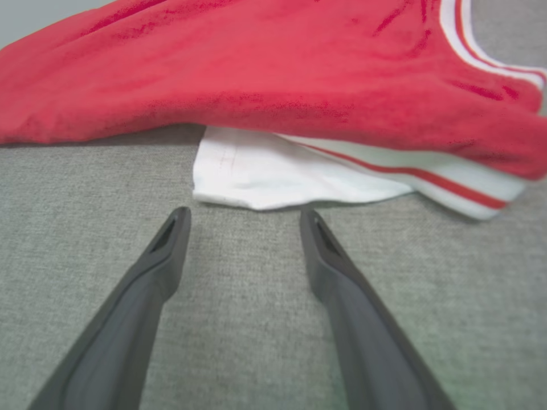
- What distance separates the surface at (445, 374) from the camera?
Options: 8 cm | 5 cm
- 8 cm
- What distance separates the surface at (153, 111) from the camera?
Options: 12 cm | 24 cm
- 12 cm
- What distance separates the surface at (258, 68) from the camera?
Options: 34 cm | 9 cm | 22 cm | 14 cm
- 14 cm
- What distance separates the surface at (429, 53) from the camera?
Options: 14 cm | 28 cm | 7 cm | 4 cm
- 14 cm
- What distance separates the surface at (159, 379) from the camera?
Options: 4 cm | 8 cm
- 8 cm
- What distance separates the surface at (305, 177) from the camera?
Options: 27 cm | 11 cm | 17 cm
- 11 cm
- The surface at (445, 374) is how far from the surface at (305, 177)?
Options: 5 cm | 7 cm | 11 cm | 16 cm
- 7 cm
